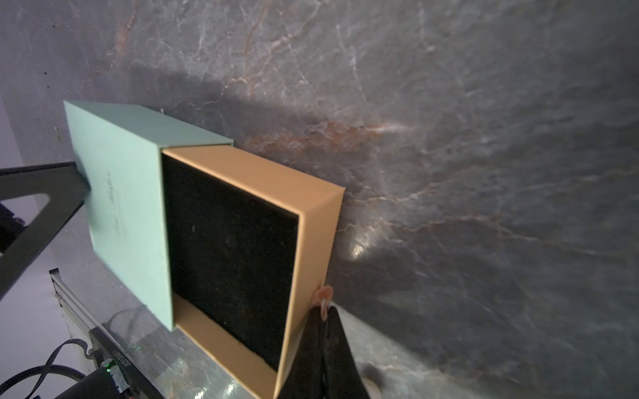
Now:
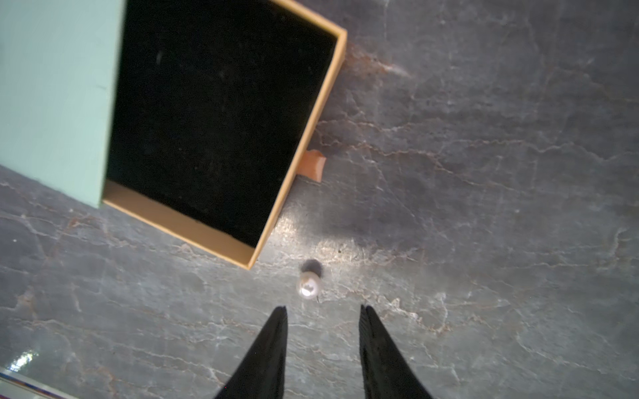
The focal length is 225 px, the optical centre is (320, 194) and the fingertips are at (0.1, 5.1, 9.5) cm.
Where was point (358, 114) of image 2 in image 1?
[364, 190]
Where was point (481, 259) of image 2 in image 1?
out of view
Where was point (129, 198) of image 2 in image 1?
[193, 321]
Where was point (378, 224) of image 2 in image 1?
[437, 322]
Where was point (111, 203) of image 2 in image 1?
[180, 327]
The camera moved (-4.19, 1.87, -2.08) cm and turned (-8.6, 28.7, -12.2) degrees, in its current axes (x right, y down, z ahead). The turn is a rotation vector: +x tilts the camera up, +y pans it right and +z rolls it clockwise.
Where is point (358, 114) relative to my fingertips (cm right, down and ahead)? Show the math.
Same point in image 1: (364, 190)
Lens distortion: small
With the camera's turn undone = (364, 190) rotated by (8.6, -28.7, 12.2) degrees = (253, 152)
Disparity in x = 253 - 358 = -105 px
Pixels from centre = 253 - 320 = -67 px
Depth = (focal length * move right - pixels from centre * move ahead) / disparity = (225 * (-4.19) - (-67) * (-2.08)) / (-105) = (-942.75 - 139.36) / (-105) = -1082.11 / (-105) = 10.3 cm
Right of the camera ≈ 1.7 cm
Down from the camera ≈ -3.4 cm
Offset = (right, down, depth) - fingertips = (1.7, -3.4, 10.3) - (0.1, 5.1, 9.5) = (1.6, -8.5, 0.8) cm
Between the fingers? no
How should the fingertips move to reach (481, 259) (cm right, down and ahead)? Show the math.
Same point in image 1: out of view, so can't triangulate
Depth ≈ 11.8 cm
Right of the camera ≈ 8.4 cm
Down from the camera ≈ 3.2 cm
Offset = (right, down, depth) - fingertips = (8.4, 3.2, 11.8) - (0.1, 5.1, 9.5) = (8.3, -1.9, 2.3) cm
Between the fingers? no
